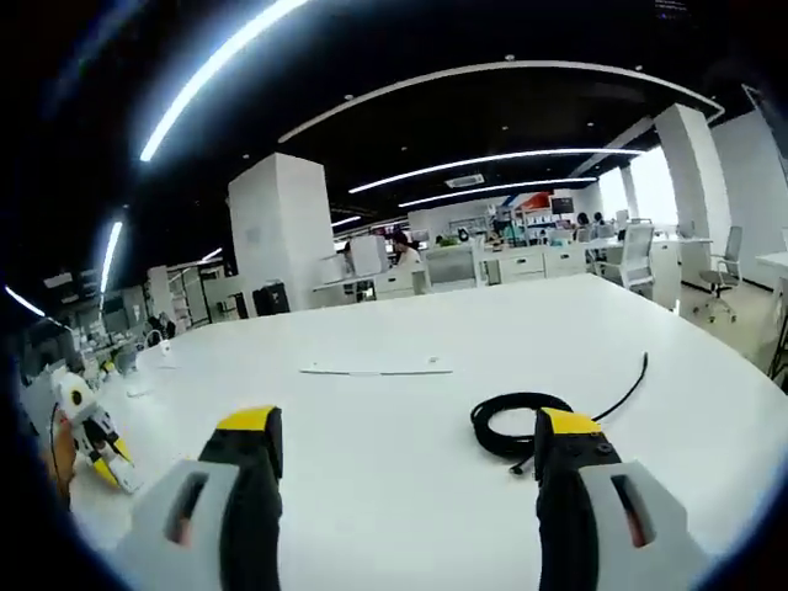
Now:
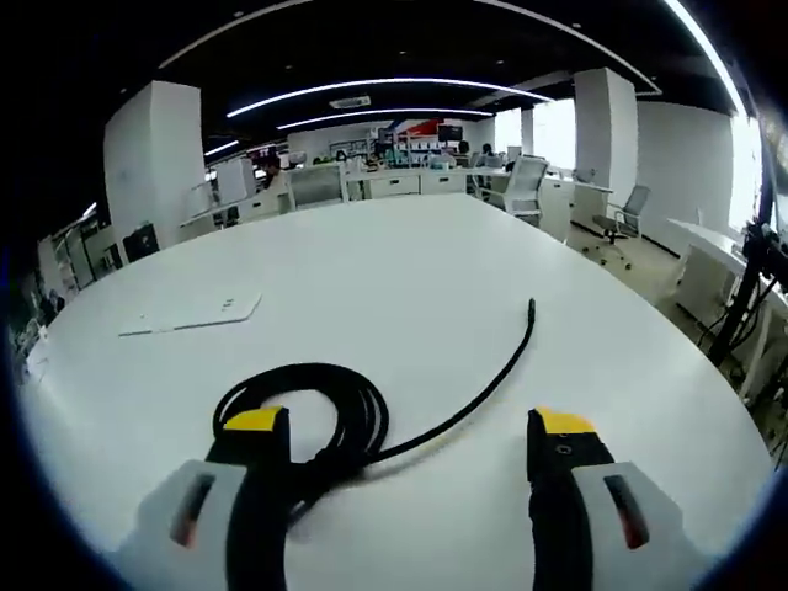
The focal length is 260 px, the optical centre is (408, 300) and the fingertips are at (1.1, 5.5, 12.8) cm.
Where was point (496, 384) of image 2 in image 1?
[605, 415]
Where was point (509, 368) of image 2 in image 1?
[621, 402]
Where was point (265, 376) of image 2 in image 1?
[493, 400]
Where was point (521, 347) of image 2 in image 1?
[634, 386]
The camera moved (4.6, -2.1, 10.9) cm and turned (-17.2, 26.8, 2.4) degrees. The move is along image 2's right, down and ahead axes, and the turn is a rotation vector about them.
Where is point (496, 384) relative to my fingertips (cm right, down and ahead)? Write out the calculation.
Match in image 1: (605, 415)
Lens distortion: too large to triangulate
Depth by eye ~ 13.6 cm
Right of the camera ~ 5.0 cm
Down from the camera ~ 4.8 cm
Offset = (right, down, depth) - fingertips = (5.0, 4.8, 13.6) - (1.1, 5.5, 12.8) = (3.9, -0.7, 0.8) cm
If I closed now, would that point be between the fingertips? maybe
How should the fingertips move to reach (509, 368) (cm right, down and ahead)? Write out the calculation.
Match in image 1: (621, 402)
Lens distortion: too large to triangulate
Depth by eye ~ 14.6 cm
Right of the camera ~ 6.1 cm
Down from the camera ~ 4.1 cm
Offset = (right, down, depth) - fingertips = (6.1, 4.1, 14.6) - (1.1, 5.5, 12.8) = (5.0, -1.4, 1.8) cm
If I closed now, would that point be between the fingertips? no
